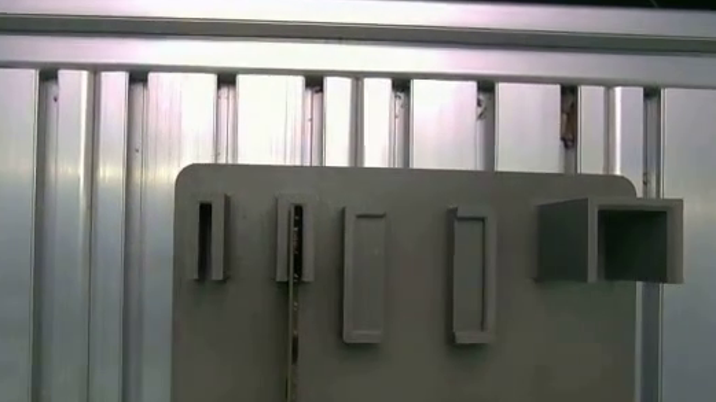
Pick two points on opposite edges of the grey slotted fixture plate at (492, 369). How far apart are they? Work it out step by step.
Physical size ≈ 20.6 cm
Opposite edges: (173, 363), (634, 363)
Size in the image = 634 − 173 = 461 px
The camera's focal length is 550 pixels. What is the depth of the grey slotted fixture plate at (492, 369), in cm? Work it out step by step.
Distance = focal length × physical size / size in the image = 550 × 20.6 / 461 = 24.6 cm
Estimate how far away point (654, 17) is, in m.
0.253
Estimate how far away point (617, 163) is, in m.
0.252
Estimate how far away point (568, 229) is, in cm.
21.7
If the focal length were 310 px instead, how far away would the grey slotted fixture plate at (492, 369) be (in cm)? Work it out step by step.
Distance = focal length × physical size / size in the image = 310 × 20.6 / 461 = 13.9 cm
